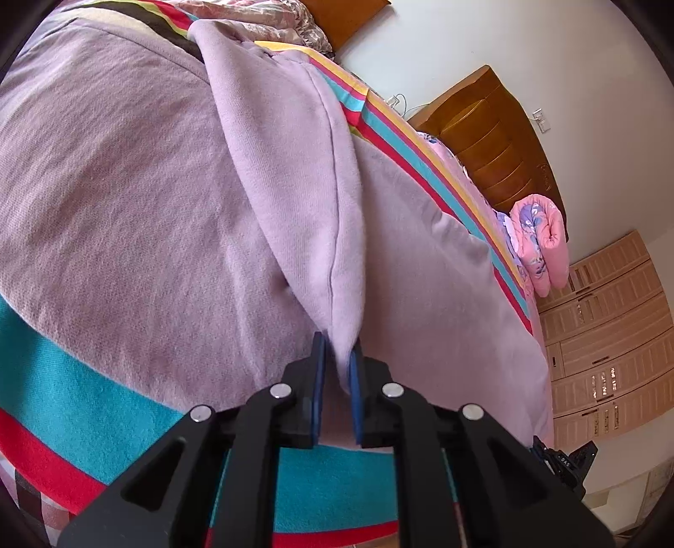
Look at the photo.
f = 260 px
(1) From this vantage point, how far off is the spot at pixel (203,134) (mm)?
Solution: 125 mm.
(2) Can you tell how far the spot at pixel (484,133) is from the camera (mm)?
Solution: Looks like 1172 mm.
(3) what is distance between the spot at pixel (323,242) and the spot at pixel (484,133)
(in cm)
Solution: 159.9 cm
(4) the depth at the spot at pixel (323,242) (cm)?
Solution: Close to 12.9 cm.
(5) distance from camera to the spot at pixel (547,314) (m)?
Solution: 2.096 m from the camera.
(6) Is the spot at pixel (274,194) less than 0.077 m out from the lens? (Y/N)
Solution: N
